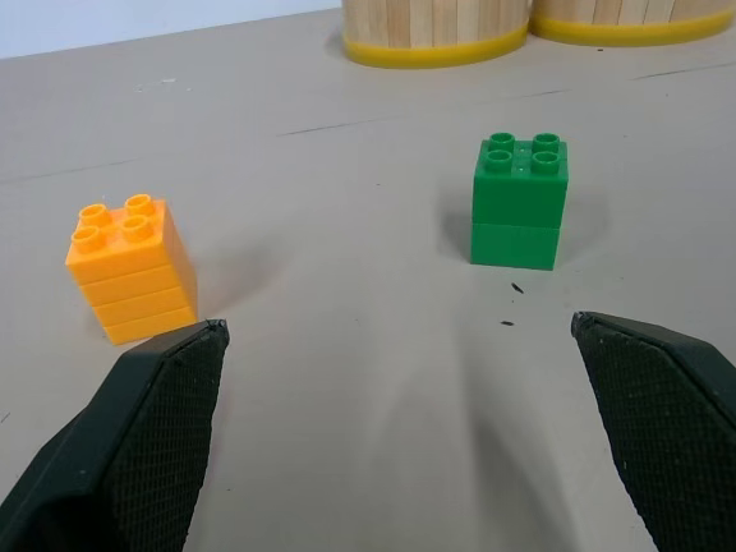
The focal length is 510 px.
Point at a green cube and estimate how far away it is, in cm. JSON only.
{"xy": [519, 199], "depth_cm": 16.8}
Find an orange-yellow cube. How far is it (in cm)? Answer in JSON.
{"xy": [129, 268], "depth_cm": 15.9}
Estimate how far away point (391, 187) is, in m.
0.239
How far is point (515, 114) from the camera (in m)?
0.294
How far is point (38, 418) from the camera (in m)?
0.156
